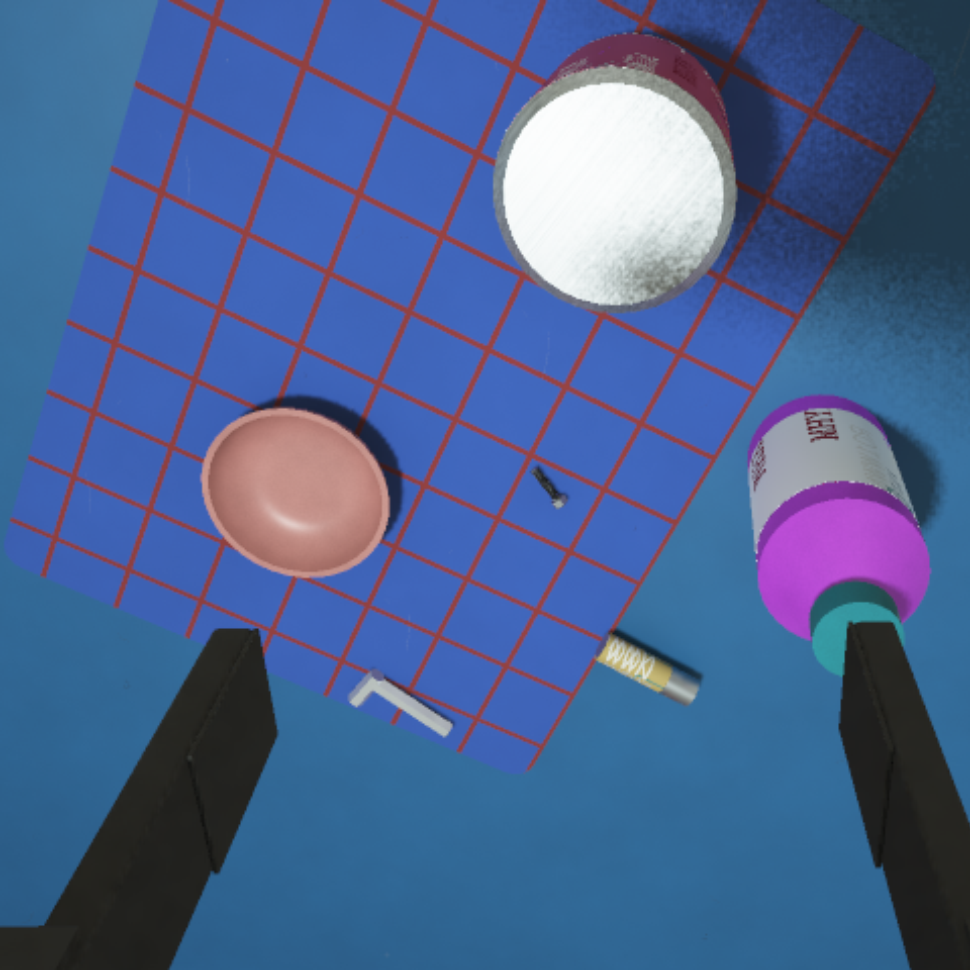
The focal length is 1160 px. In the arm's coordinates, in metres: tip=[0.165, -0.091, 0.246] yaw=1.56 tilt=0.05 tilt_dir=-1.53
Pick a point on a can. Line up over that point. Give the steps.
Can: at (619, 176)
Spot straight below the gripper: (637, 228)
Error right in the picture ~ -0.005 m
Error up in the picture ~ 0.016 m
Picture right, in the arm's axes = (cos(yaw), sin(yaw)) = (cos(1.56), sin(1.56)) = (0.011, 1.000)
Picture up, in the arm's axes = (-sin(yaw), cos(yaw)) = (-1.000, 0.011)
Move = error right * picture right + error up * picture up = -0.005 * (0.011, 1.000) + 0.016 * (-1.000, 0.011) = (-0.016, -0.005) m
Target = tip + move = (0.165, -0.091) + (-0.016, -0.005) = (0.149, -0.096) m
Distance to move = sqrt((-0.016)**2 + (-0.005)**2) = 0.017 m
Lined up to begin with (within 0.02 m)? 0.017 < 0.02, so yes
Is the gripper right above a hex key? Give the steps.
Hex key: at (399, 700)
Spot straight below the gripper: (637, 228)
Error right in the picture ~ -0.123 m
Error up in the picture ~ -0.255 m
Picture right, in the arm's axes = (cos(yaw), sin(yaw)) = (cos(1.56), sin(1.56)) = (0.011, 1.000)
Picture up, in the arm's axes = (-sin(yaw), cos(yaw)) = (-1.000, 0.011)
Move = error right * picture right + error up * picture up = -0.123 * (0.011, 1.000) + (-0.255) * (-1.000, 0.011) = (0.254, -0.126) m
Target = tip + move = (0.165, -0.091) + (0.254, -0.126) = (0.419, -0.217) m
Distance to move = sqrt(0.254**2 + (-0.126)**2) = 0.284 m
Lined up (within 0.02 m)? 0.284 >= 0.02, so no
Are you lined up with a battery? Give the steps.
Battery: at (647, 669)
Spot straight below the gripper: (637, 228)
Error right in the picture ~ -0.002 m
Error up in the picture ~ -0.230 m
Picture right, in the arm's axes = (cos(yaw), sin(yaw)) = (cos(1.56), sin(1.56)) = (0.011, 1.000)
Picture up, in the arm's axes = (-sin(yaw), cos(yaw)) = (-1.000, 0.011)
Move = error right * picture right + error up * picture up = -0.002 * (0.011, 1.000) + (-0.230) * (-1.000, 0.011) = (0.230, -0.005) m
Target = tip + move = (0.165, -0.091) + (0.230, -0.005) = (0.395, -0.096) m
Distance to move = sqrt(0.230**2 + (-0.005)**2) = 0.230 m
Lined up (within 0.02 m)? 0.230 >= 0.02, so no
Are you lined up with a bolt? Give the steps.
Bolt: at (550, 490)
Spot straight below the gripper: (637, 228)
Error right in the picture ~ -0.044 m
Error up in the picture ~ -0.141 m
Picture right, in the arm's axes = (cos(yaw), sin(yaw)) = (cos(1.56), sin(1.56)) = (0.011, 1.000)
Picture up, in the arm's axes = (-sin(yaw), cos(yaw)) = (-1.000, 0.011)
Move = error right * picture right + error up * picture up = -0.044 * (0.011, 1.000) + (-0.141) * (-1.000, 0.011) = (0.141, -0.046) m
Target = tip + move = (0.165, -0.091) + (0.141, -0.046) = (0.306, -0.137) m
Distance to move = sqrt(0.141**2 + (-0.046)**2) = 0.148 m
Lined up (within 0.02 m)? 0.148 >= 0.02, so no
